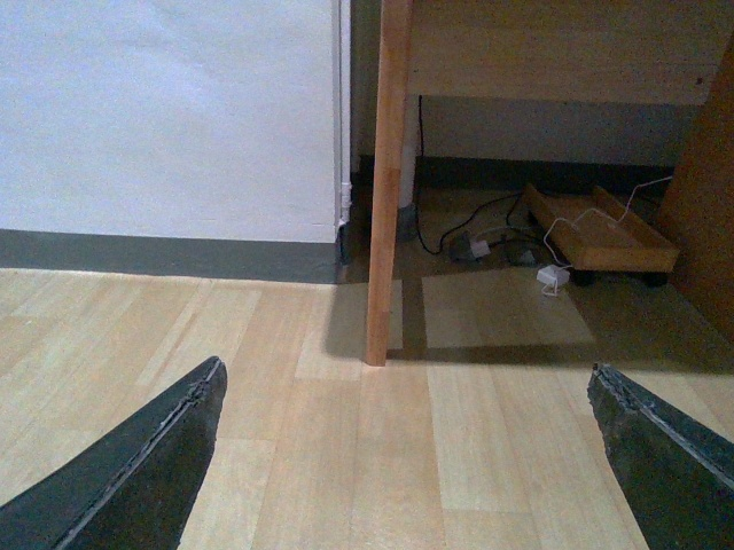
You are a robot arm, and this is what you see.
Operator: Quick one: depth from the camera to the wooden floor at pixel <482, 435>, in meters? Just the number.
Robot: 0.73
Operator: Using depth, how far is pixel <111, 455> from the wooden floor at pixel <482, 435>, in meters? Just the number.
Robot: 0.73
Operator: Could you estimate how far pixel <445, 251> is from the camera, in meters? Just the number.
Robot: 1.26
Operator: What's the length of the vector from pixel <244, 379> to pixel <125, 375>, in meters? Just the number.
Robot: 0.22
